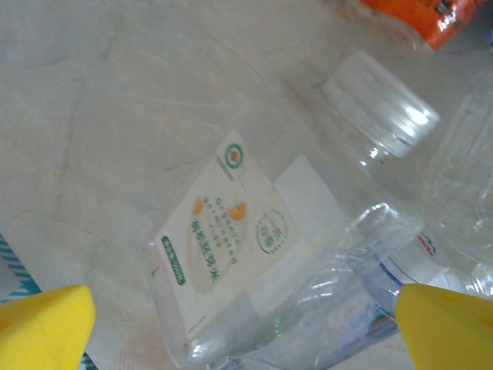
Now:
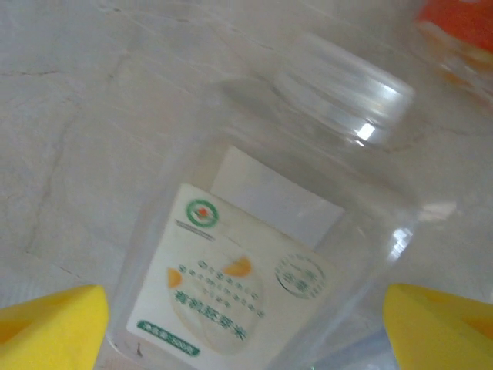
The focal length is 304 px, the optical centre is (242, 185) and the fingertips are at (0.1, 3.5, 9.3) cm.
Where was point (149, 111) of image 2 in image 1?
[136, 80]
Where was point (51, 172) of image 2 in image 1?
[67, 145]
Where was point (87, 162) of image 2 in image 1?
[94, 132]
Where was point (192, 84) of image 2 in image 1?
[165, 54]
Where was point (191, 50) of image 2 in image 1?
[161, 26]
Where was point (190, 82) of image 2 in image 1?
[164, 52]
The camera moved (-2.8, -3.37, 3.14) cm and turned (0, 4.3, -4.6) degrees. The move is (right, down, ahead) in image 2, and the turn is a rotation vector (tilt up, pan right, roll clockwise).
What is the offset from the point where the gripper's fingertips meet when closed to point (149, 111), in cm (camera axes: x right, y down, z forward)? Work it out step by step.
Match in image 1: (136, 80)
Lens distortion: small
Corrected for the turn = (136, 80) rotated by (0, -4.3, 4.6) degrees = (119, 68)
Disparity in y = 68 - 111 = -43 px
Pixels from centre = 68 - 185 = -117 px
Depth = (focal length * move down - pixels from centre * move ahead) / disparity = (304 * (-3.37) - (-117) * 3.14) / (-43) = (-1024.48 - (-367.38)) / (-43) = -657.1 / (-43) = 15.3 cm
Right of the camera = (x - centre x) * depth / focal length = (149 - 242) * 15.3 / 304 = -4.7 cm
Down from the camera = (y - centre y) * depth / focal length = (111 - 185) * 15.3 / 304 = -3.7 cm
Offset = (right, down, depth) - fingertips = (-4.7, -3.7, 15.3) - (0.1, 3.5, 9.3) = (-4.8, -7.2, 6.0) cm
If I closed now, would that point be between the fingertips? no
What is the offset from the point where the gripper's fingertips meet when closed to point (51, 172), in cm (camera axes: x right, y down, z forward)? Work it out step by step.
Match in image 1: (67, 145)
Lens distortion: small
Corrected for the turn = (67, 145) rotated by (0, -4.3, 4.6) degrees = (39, 128)
Disparity in y = 128 - 172 = -44 px
Pixels from centre = 128 - 185 = -57 px
Depth = (focal length * move down - pixels from centre * move ahead) / disparity = (304 * (-3.37) - (-57) * 3.14) / (-44) = (-1024.48 - (-178.98)) / (-44) = -845.5 / (-44) = 19.2 cm
Right of the camera: about -12.3 cm
Down from the camera: about -0.9 cm
Offset = (right, down, depth) - fingertips = (-12.3, -0.9, 19.2) - (0.1, 3.5, 9.3) = (-12.4, -4.4, 9.9) cm
If I closed now, would that point be between the fingertips? no
